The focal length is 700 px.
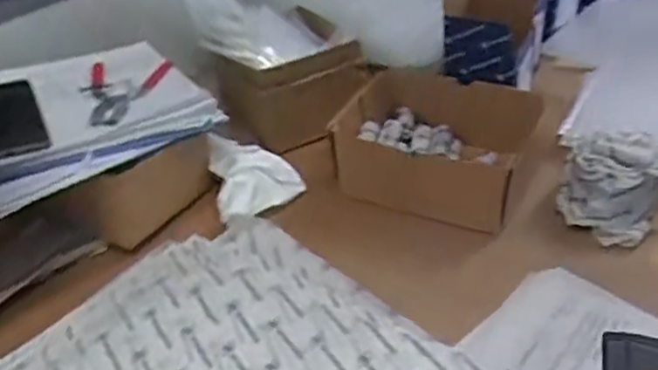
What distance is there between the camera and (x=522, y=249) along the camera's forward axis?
2.391 ft

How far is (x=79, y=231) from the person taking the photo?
73.7 cm

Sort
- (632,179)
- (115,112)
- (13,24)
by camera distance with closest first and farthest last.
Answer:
(632,179), (115,112), (13,24)

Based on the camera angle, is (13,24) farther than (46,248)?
Yes

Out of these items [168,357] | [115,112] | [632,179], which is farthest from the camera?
[115,112]

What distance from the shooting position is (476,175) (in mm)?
714

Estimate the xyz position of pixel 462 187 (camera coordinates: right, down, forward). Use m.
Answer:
(0.141, 0.002, 0.739)

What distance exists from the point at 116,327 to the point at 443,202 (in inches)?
14.34

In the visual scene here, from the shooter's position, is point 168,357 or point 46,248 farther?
point 46,248

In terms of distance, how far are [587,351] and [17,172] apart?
0.567 meters

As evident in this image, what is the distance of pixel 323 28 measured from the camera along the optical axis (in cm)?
94.4

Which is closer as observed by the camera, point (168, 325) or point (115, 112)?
point (168, 325)

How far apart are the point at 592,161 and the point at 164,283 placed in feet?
1.474

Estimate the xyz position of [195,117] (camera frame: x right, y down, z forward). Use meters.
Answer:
(-0.153, -0.077, 0.794)

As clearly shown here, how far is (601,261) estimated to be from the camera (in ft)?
2.316

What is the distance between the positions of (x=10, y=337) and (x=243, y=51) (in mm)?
430

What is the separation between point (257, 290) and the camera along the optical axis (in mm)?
664

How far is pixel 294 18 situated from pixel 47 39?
1.505ft

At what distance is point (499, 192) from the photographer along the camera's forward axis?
2.426 ft

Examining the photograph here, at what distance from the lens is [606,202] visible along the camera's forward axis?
71.1 cm

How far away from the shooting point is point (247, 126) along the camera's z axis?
0.920 m

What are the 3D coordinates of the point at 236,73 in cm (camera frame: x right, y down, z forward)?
(-12.1, -14.7, 91.7)

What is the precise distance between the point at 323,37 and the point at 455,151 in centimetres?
25.3
